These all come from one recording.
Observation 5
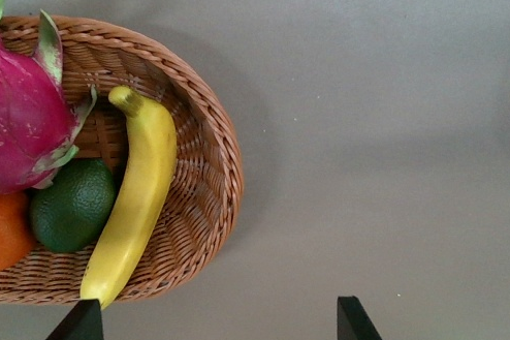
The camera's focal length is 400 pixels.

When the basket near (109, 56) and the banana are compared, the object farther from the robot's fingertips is the basket.
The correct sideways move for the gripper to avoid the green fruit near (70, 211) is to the right.
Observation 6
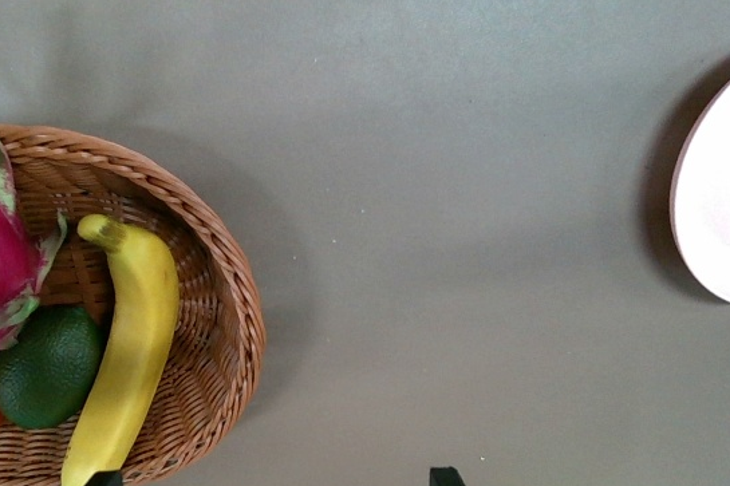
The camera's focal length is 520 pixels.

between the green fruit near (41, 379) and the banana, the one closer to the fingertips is the banana.
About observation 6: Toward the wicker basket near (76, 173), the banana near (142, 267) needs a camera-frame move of 41 millimeters to the left, 57 millimeters up and 4 millimeters forward.
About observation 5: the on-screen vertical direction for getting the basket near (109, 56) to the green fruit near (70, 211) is down
